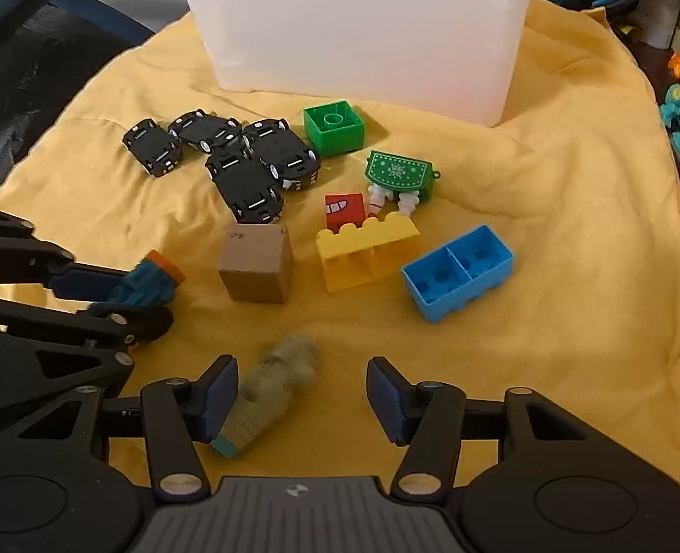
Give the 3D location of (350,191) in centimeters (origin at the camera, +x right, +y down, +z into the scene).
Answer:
(0.7, -5.1, 23.9)

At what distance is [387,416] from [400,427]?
11mm

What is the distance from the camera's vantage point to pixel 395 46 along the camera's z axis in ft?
0.769

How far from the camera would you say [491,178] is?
0.763 ft

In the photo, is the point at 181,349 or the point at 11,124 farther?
the point at 11,124

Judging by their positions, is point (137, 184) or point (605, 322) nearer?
point (605, 322)

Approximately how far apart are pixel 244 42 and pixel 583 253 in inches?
10.63

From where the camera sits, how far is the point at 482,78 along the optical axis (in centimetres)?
23.4

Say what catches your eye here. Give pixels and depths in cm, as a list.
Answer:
- blue brick [458,272]: 18.2 cm
- white plastic bin [363,23]: 22.6 cm
- yellow cloth [581,242]: 20.0 cm
- small red block [344,212]: 20.9 cm
- brown cube [257,263]: 18.5 cm
- green block [334,128]: 24.7 cm

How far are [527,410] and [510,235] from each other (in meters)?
0.148

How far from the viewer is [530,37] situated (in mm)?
317

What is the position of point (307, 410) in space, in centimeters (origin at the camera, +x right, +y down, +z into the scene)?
(-1.4, 5.8, 17.0)

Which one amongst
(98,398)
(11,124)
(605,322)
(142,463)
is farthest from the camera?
(11,124)

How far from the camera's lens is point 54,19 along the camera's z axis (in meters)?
0.557

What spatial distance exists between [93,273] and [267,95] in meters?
0.203

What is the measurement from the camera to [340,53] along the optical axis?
9.92 inches

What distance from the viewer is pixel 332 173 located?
24.8cm

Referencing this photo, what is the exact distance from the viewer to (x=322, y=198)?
238mm
